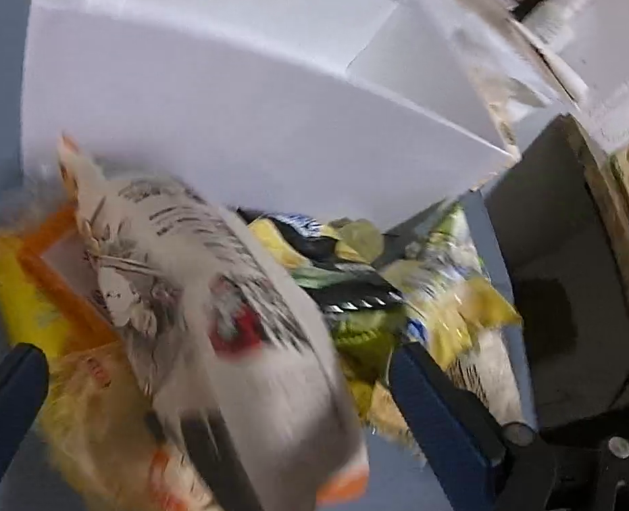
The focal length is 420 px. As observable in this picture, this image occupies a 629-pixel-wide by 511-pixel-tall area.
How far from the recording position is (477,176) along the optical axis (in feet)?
0.859

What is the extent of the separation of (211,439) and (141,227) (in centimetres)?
7.0

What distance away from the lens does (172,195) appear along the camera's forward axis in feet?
0.443

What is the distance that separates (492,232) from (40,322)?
0.446 metres

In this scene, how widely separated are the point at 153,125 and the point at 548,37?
82.1 cm

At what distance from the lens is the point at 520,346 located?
15.47 inches

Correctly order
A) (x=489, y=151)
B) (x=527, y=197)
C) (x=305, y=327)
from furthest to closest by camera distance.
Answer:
(x=527, y=197)
(x=489, y=151)
(x=305, y=327)

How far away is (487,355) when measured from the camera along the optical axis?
259 mm

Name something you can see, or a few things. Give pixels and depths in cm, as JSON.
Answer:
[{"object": "white divided box", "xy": [230, 76], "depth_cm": 15.2}]

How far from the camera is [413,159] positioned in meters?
0.231

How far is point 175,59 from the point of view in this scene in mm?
138

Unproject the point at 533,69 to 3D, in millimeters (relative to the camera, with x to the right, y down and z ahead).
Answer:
(228, -173, 342)

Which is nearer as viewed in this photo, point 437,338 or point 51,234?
point 51,234

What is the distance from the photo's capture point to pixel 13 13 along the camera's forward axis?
0.212m

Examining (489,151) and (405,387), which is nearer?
(405,387)

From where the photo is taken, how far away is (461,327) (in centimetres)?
20.8

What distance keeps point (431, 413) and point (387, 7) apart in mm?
366

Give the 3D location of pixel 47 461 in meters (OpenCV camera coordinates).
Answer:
(-0.112, 0.096, 0.140)
